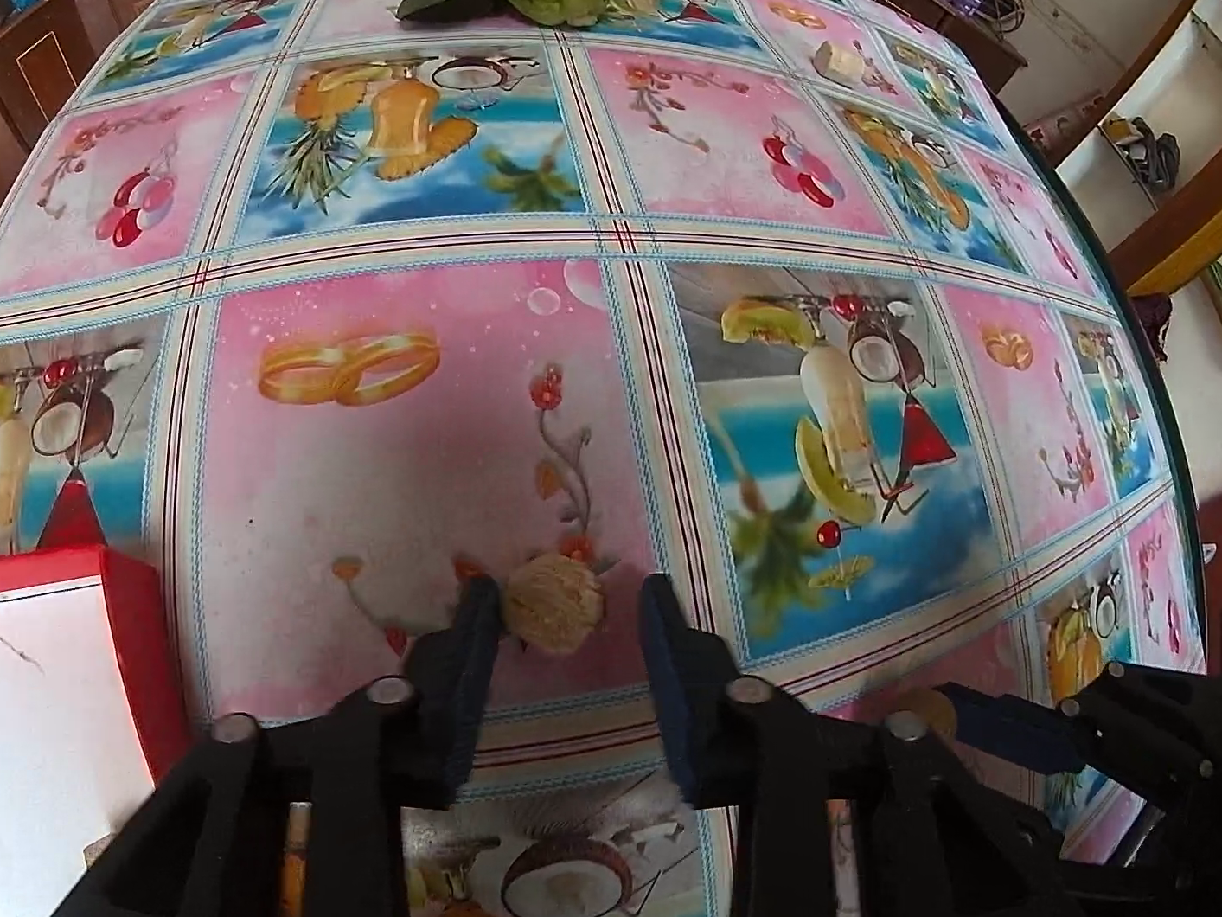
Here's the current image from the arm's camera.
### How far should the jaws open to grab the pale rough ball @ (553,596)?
Approximately 0.023 meters.

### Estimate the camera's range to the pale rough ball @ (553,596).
0.118 meters or so.

